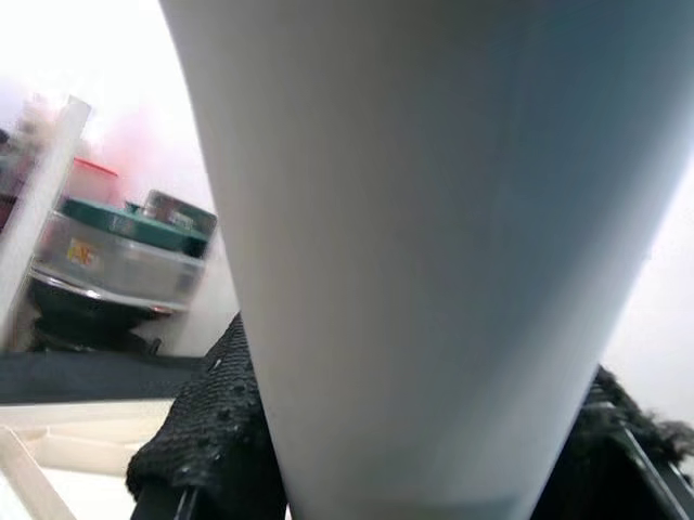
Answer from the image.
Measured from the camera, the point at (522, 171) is 4.3cm away.
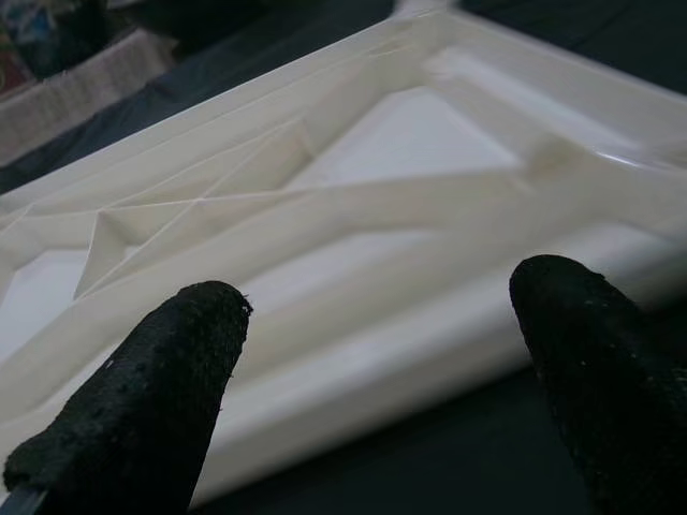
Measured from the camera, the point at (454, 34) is 33.2cm away.
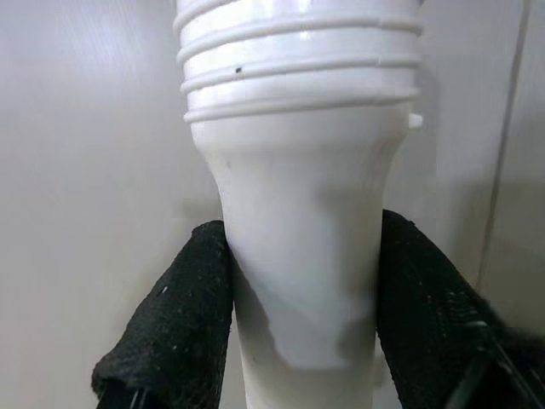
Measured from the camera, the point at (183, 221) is 12.8cm away.
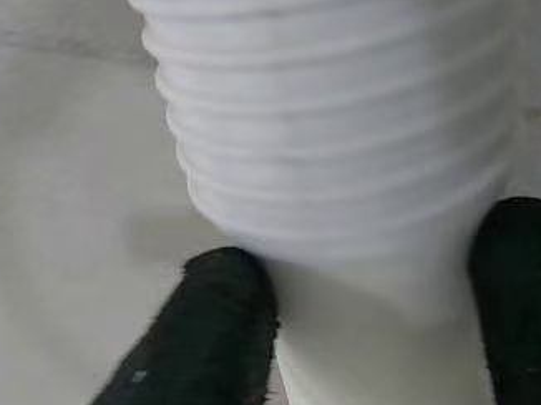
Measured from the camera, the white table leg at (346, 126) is 7.1cm away.
